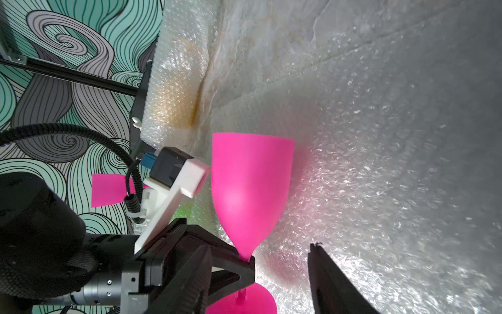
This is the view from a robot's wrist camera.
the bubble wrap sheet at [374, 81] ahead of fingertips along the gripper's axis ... 10.6 centimeters.
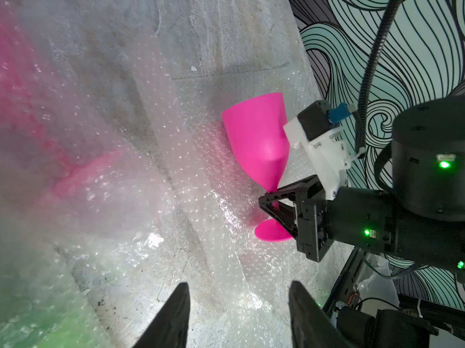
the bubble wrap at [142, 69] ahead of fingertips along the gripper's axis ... 19.5 centimeters.
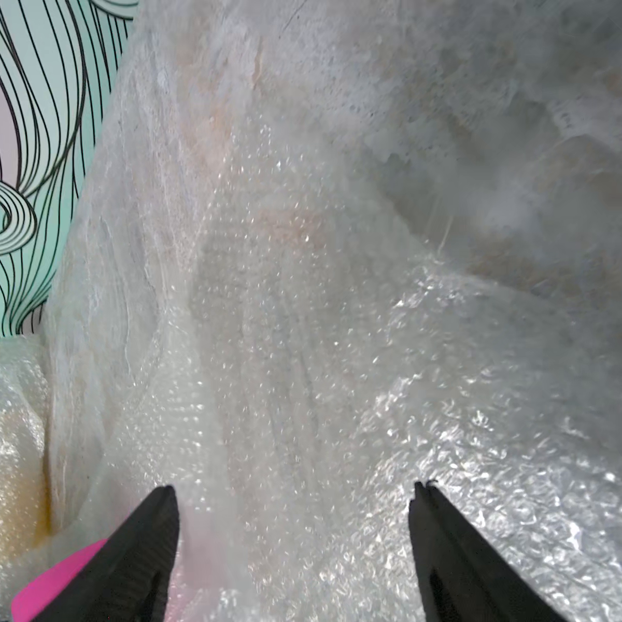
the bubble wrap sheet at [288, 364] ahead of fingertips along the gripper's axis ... 10.3 centimeters.
